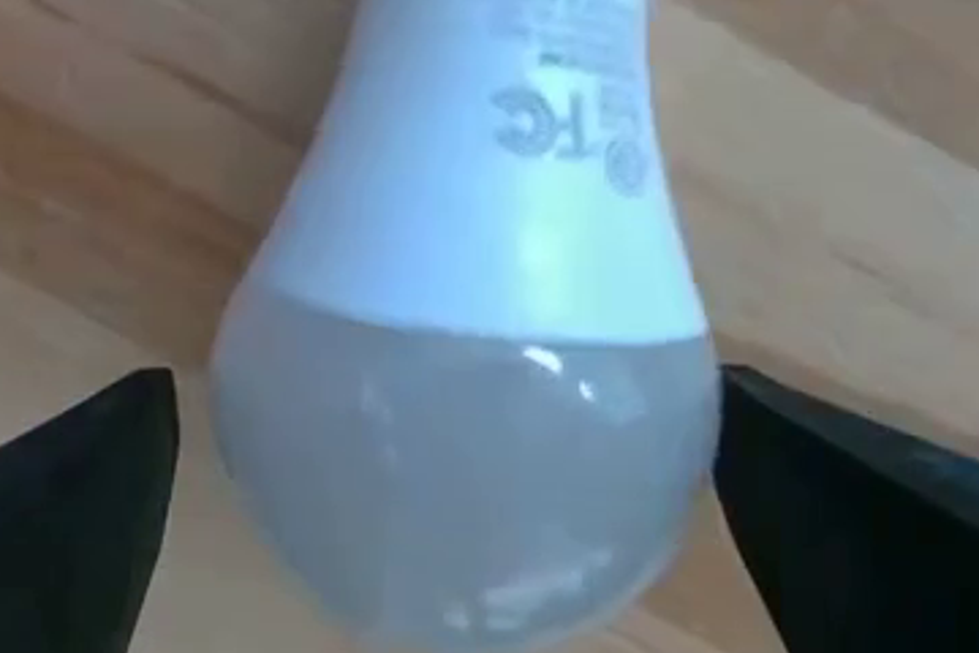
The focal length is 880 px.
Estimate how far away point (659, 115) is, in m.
0.12
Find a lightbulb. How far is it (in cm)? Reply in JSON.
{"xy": [488, 278], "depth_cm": 8.6}
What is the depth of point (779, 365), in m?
0.14
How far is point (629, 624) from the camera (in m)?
0.15
